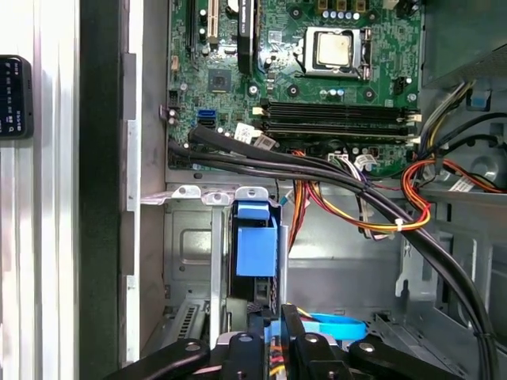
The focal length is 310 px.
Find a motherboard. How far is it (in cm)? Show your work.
Pixel: (315, 77)
Edge pixels: (168, 83), (417, 88)
Size in the image = √((417 - 168)² + (88 - 83)²) = 249 px
Actual size ≈ 24.3 cm
Depth = focal length × actual size / size in the image = 310 × 24.3 / 249 = 30.3 cm
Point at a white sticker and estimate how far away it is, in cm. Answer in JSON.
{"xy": [467, 185], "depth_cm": 27.0}
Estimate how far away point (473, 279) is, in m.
0.227
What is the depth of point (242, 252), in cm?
16.5
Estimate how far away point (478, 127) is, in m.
0.321
